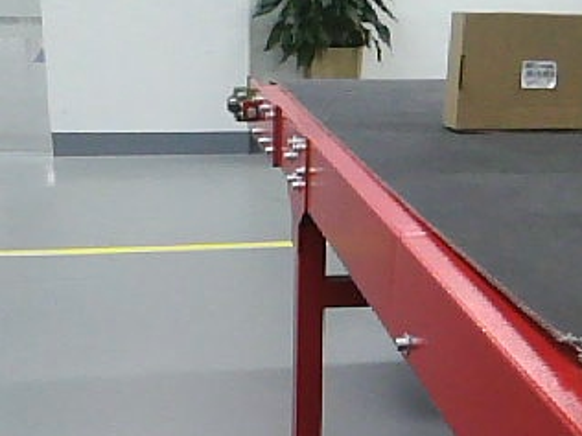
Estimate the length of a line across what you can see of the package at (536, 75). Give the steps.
Physical span ≈ 14.4 cm
Endpoints: (536, 13), (536, 127)
Span in the image = 127 - 13 = 114 px
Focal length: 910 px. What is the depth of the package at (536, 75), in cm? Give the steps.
Depth = focal length × physical span / span in the image = 910 × 14.4 / 114 = 114.9 cm
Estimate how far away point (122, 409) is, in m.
2.03
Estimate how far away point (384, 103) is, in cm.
140.0
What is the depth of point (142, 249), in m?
3.05
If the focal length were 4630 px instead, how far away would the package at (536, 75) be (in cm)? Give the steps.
Depth = focal length × physical span / span in the image = 4630 × 14.4 / 114 = 584.8 cm
